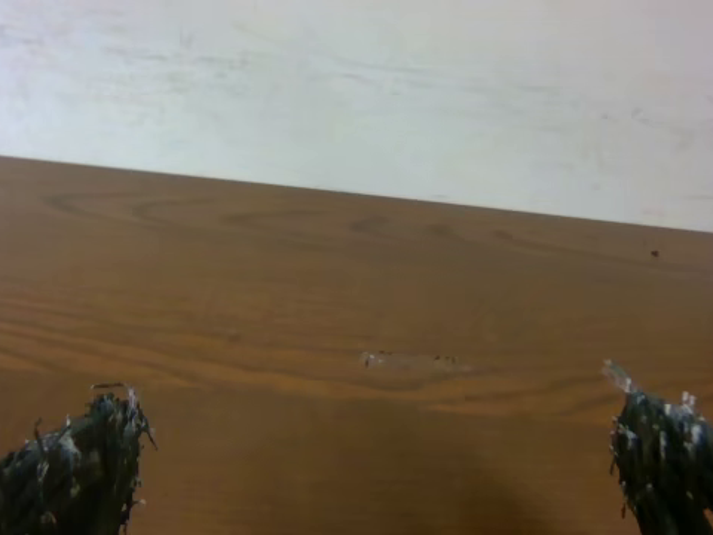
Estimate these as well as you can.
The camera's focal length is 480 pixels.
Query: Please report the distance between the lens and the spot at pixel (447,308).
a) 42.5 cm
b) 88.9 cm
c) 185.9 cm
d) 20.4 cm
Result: a)
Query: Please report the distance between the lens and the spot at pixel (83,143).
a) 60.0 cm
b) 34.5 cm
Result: a)
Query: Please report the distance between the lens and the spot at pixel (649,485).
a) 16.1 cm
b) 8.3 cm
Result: b)
